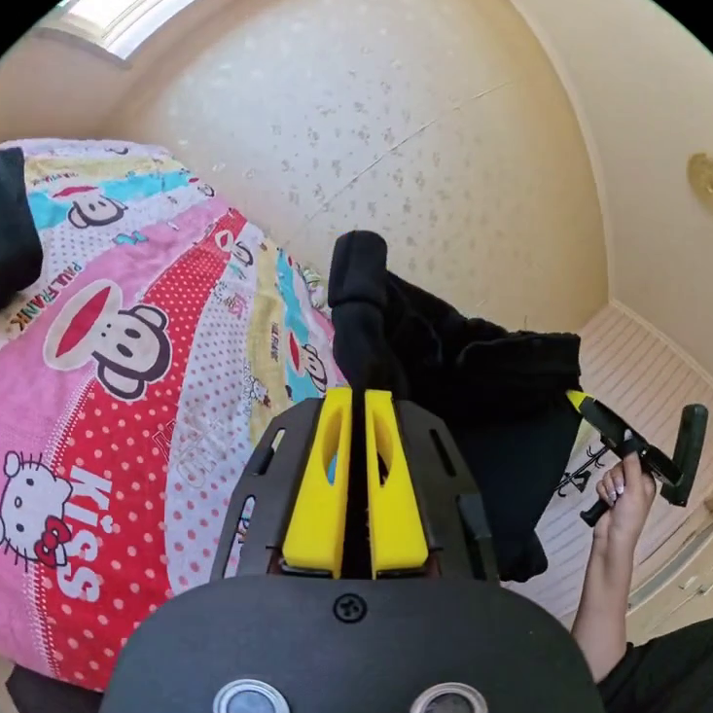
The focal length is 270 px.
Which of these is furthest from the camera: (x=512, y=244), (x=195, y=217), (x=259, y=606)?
(x=512, y=244)

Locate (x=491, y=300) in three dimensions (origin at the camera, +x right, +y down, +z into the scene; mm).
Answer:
(1037, -458, 1962)

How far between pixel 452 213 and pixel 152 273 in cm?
167.3

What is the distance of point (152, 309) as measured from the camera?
0.38 m

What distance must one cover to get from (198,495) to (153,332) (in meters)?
0.26

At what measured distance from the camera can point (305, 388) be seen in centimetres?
60.6

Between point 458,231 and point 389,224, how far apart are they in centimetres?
47.6

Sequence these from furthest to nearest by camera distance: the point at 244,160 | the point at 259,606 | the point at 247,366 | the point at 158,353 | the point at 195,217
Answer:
the point at 244,160 > the point at 195,217 > the point at 247,366 > the point at 158,353 > the point at 259,606

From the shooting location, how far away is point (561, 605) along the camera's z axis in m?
1.32

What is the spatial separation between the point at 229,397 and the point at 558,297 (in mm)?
2716

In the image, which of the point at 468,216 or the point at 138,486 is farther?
the point at 468,216

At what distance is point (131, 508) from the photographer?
168mm

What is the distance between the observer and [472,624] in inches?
1.37

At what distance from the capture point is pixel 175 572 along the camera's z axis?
156 millimetres

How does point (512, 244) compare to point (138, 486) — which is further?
point (512, 244)

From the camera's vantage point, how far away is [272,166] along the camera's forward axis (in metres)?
1.23

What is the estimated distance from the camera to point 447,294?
1.86 m

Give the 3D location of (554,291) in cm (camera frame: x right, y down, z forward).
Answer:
(174.5, -63.2, 203.9)

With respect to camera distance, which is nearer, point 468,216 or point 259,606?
point 259,606

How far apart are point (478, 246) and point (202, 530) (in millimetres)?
2023

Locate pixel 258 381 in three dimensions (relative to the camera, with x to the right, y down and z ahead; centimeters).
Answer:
(-17.8, 4.3, 47.8)

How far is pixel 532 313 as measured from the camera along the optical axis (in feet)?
6.96

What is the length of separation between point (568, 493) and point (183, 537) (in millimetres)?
2749
